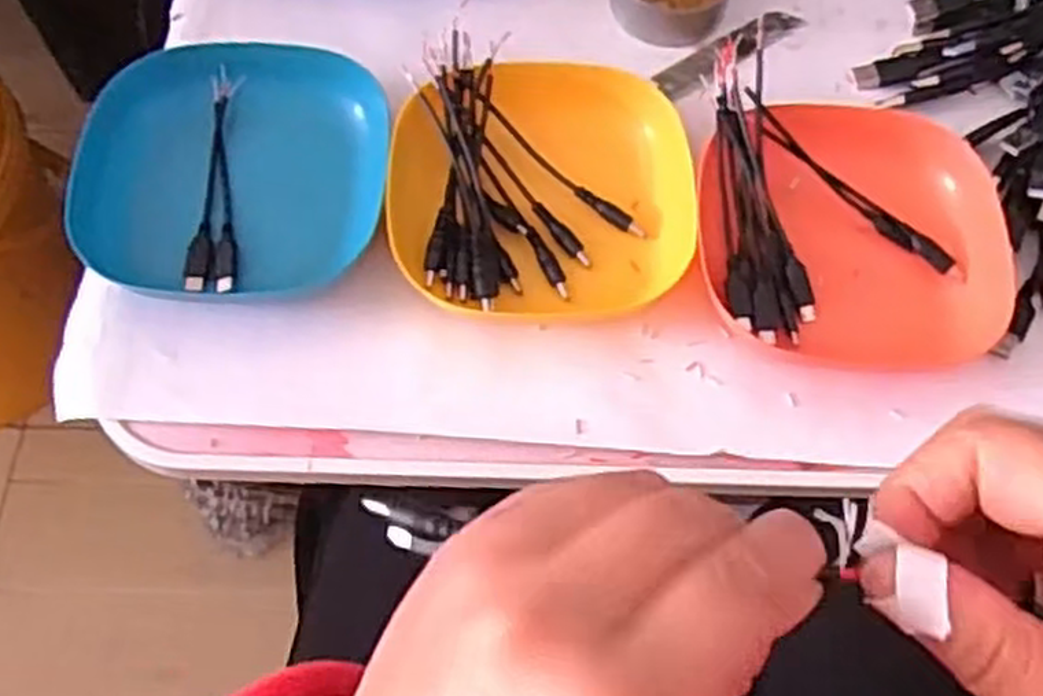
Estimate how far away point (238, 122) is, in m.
0.475
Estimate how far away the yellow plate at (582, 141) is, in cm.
48.7
